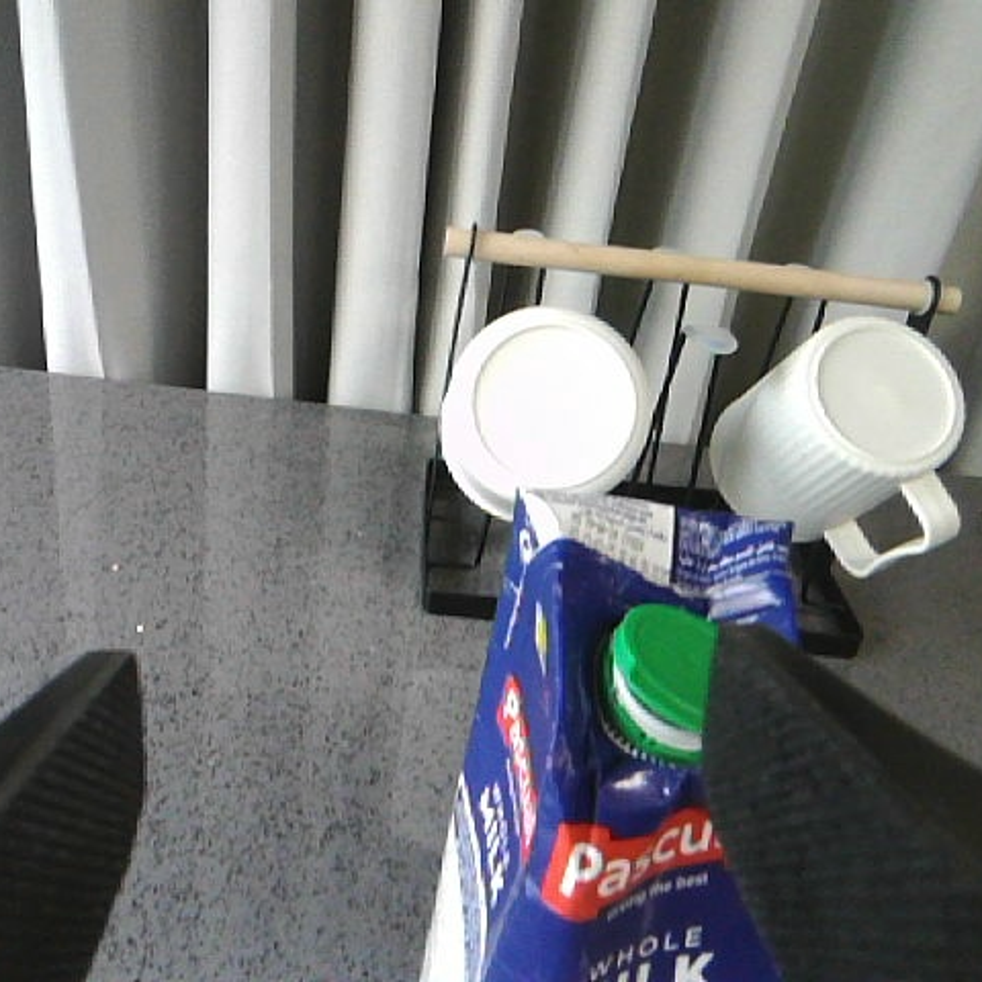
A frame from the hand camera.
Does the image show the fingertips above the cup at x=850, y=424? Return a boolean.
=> false
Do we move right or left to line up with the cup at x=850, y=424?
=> right
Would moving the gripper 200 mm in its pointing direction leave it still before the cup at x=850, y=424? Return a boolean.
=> true
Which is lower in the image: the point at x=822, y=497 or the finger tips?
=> the finger tips
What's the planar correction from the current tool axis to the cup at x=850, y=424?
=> right by 173 mm, down by 67 mm
